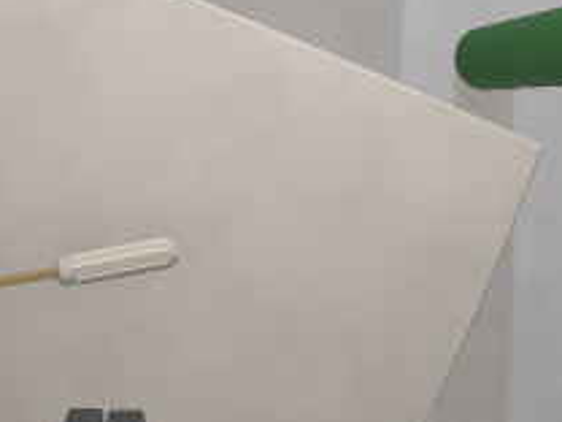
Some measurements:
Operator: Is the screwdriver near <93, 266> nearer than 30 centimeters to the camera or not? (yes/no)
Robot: No
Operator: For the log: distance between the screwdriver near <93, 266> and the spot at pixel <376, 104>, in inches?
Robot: The distance is about 6.5 inches.
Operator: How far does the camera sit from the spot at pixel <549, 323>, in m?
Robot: Close to 1.195 meters.
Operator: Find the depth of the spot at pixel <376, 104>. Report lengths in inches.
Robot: Maybe 16.3 inches.
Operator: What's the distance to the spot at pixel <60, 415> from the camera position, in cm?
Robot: Depth: 41.0 centimeters.
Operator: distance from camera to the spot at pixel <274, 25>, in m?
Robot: I'd estimate 1.075 meters.
